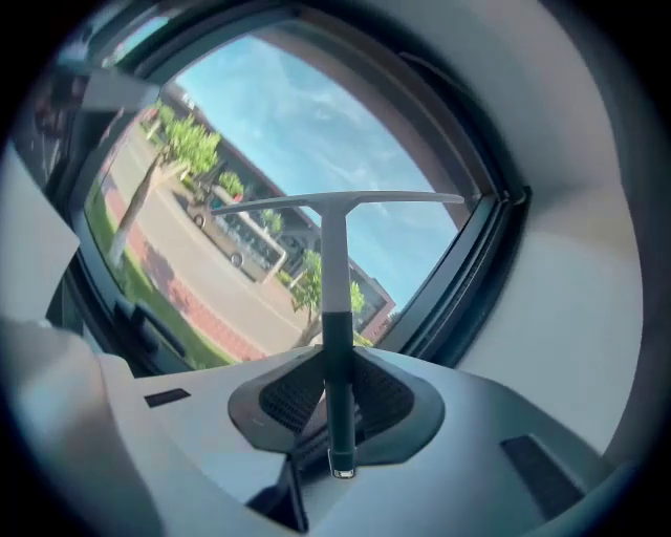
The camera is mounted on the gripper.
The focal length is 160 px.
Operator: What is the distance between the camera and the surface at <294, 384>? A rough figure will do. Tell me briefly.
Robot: The distance between the lens and the surface at <294, 384> is 69mm.
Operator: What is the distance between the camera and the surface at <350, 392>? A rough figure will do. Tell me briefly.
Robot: The distance between the lens and the surface at <350, 392> is 95mm.
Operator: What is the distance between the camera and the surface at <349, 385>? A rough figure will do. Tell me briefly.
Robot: The distance between the lens and the surface at <349, 385> is 95mm.
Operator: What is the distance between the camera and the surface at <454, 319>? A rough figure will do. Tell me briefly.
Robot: The distance between the lens and the surface at <454, 319> is 218mm.
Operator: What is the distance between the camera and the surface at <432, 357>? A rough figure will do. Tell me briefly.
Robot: The distance between the lens and the surface at <432, 357> is 215mm.
